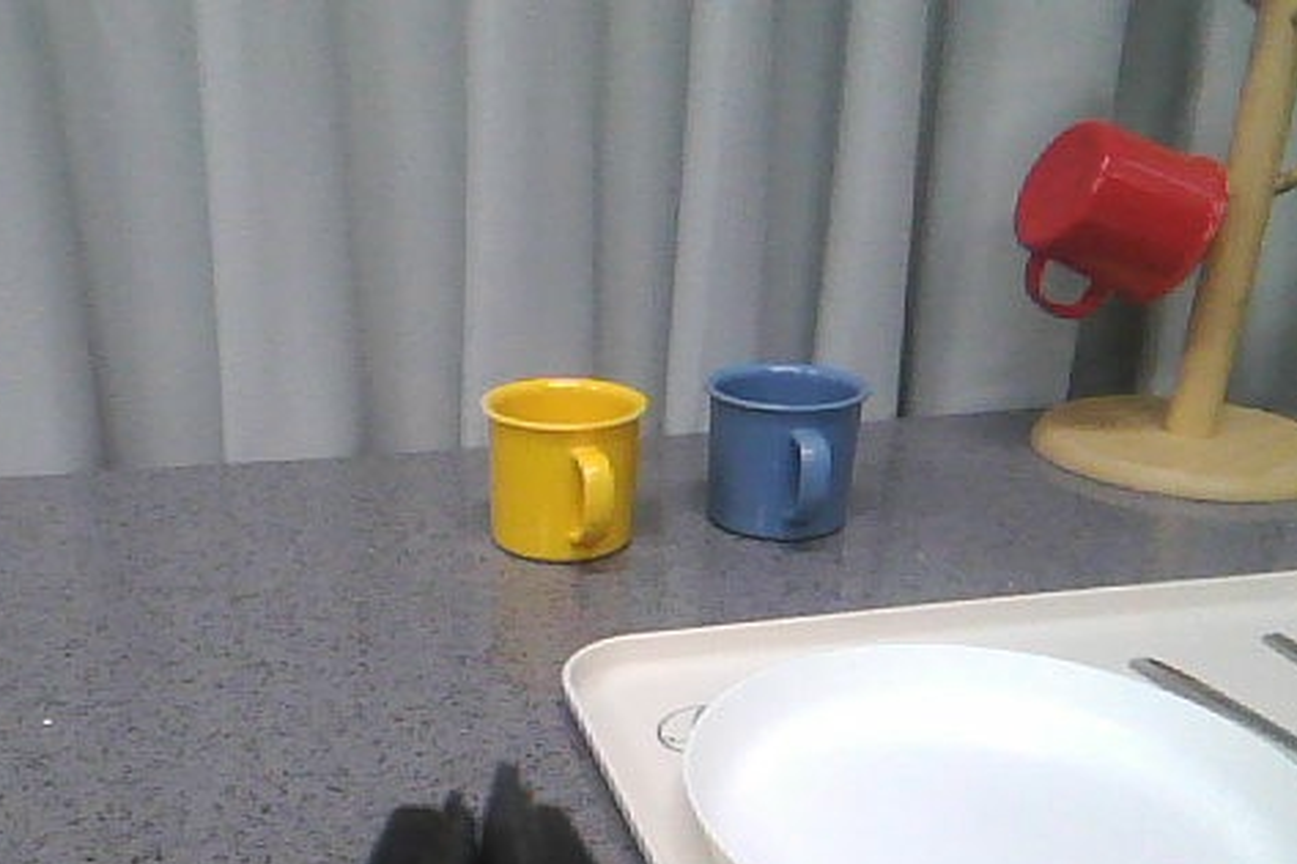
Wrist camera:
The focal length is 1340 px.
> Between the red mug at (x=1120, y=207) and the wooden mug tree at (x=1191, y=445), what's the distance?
Approx. 15.1 cm.
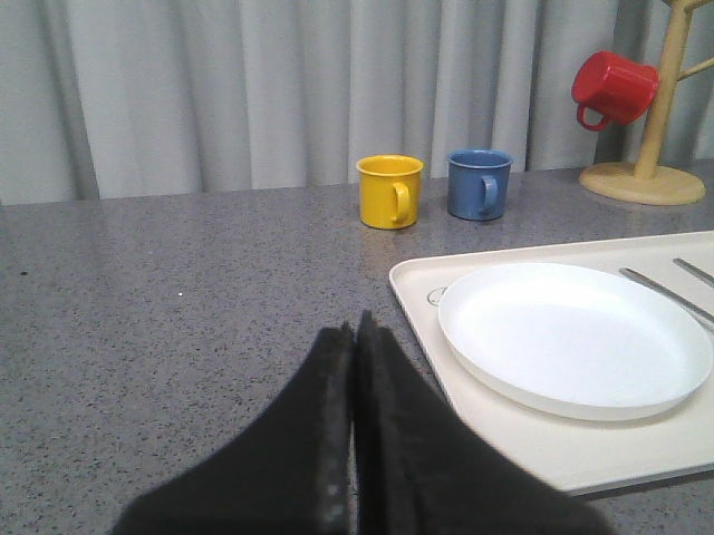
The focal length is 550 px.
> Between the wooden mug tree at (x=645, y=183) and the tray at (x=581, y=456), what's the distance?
Approx. 52.4 cm.
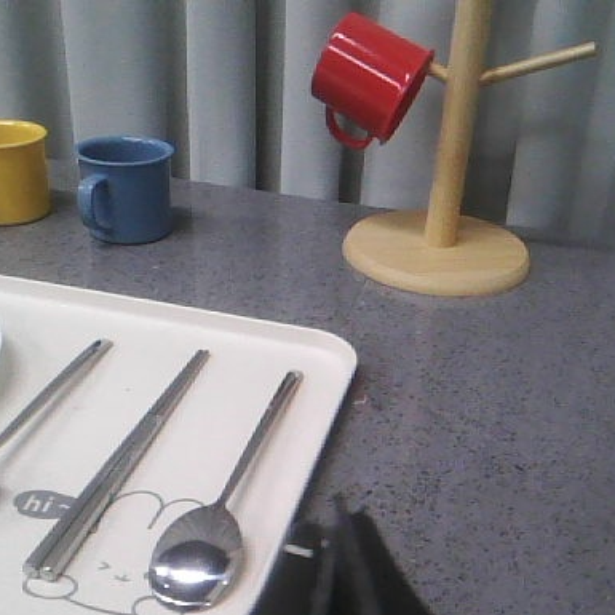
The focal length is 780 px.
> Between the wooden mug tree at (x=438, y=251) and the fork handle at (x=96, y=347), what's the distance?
Approx. 27.8 cm.
